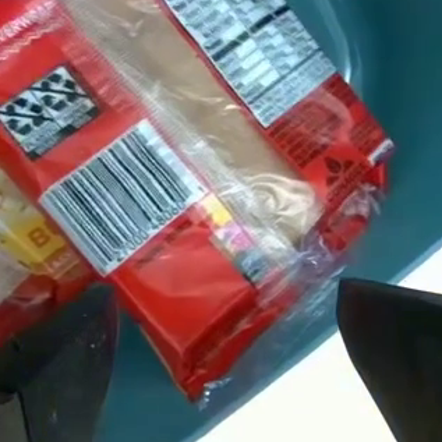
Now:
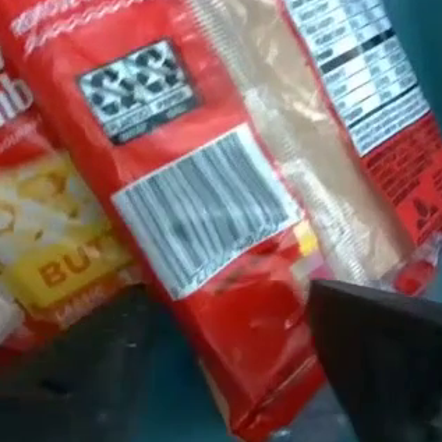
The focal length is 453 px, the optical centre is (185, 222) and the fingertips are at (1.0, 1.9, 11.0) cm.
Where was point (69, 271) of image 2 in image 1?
[50, 233]
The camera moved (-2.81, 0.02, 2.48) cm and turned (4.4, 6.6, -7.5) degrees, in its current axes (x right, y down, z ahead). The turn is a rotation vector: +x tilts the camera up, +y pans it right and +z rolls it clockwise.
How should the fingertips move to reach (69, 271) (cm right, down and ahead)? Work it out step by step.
In image 1: (50, 233)
Lens distortion: small
With the camera's turn undone = (50, 233) rotated by (-4.4, -6.6, 7.5) degrees = (-12, 247)
Disparity in x = -12 - 69 = -81 px
Pixels from centre = -12 - 185 = -197 px
Depth = (focal length * move right - pixels from centre * move ahead) / disparity = (453 * (-2.81) - (-197) * 2.48) / (-81) = (-1272.93 - (-488.56)) / (-81) = -784.37 / (-81) = 9.7 cm
Right of the camera = (x - centre x) * depth / focal length = (69 - 185) * 9.7 / 453 = -2.5 cm
Down from the camera = (y - centre y) * depth / focal length = (271 - 222) * 9.7 / 453 = 1.0 cm
From the fingertips = (right, down, depth) - fingertips = (-2.5, 1.0, 9.7) - (1.0, 1.9, 11.0) = (-3.5, -0.9, -1.3) cm
Between the fingers? maybe
